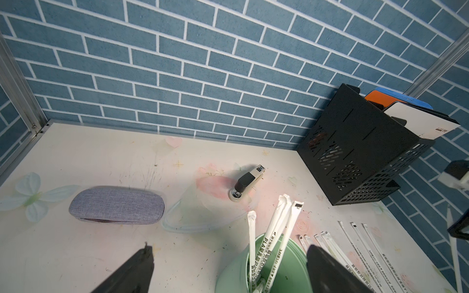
Where's the grey fabric case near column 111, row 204 relative to the claw, left or right? Return JSON.
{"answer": "left"}
What forward distance along the gripper's axis separates the fingertips from the grey fabric case? (in cm) Return JSON.
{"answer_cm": 18.0}
